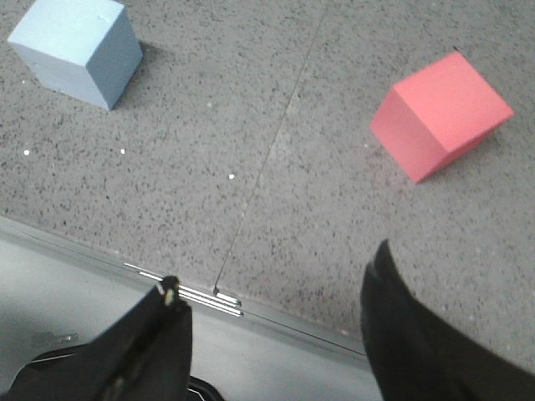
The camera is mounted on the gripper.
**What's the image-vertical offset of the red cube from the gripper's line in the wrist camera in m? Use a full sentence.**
According to the wrist camera, the red cube sits relative to the claw's center line at 0.022 m up.

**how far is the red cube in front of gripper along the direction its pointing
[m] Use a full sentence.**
In the pointing direction, the distance still to close between the jaws and the red cube is 0.186 m.

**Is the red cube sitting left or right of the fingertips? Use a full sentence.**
In the photo, the red cube is found to the right of the gripper.

